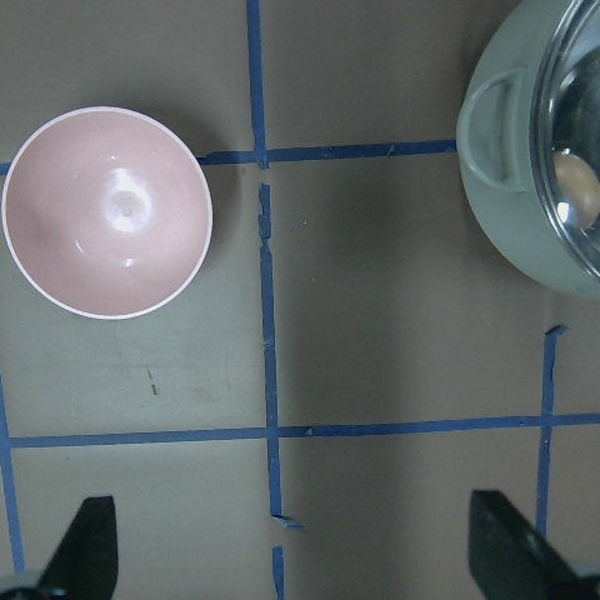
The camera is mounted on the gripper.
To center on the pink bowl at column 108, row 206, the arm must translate left.
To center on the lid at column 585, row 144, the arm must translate right.
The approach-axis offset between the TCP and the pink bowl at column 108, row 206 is 31.8 centimetres.
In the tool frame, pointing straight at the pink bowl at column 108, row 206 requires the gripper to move up.
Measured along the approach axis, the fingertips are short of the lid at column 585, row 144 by 27.0 centimetres.
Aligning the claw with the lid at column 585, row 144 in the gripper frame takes 23.4 centimetres to the right and 14.3 centimetres up.
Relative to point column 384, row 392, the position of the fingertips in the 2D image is lower.
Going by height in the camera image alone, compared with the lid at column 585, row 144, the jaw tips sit lower.
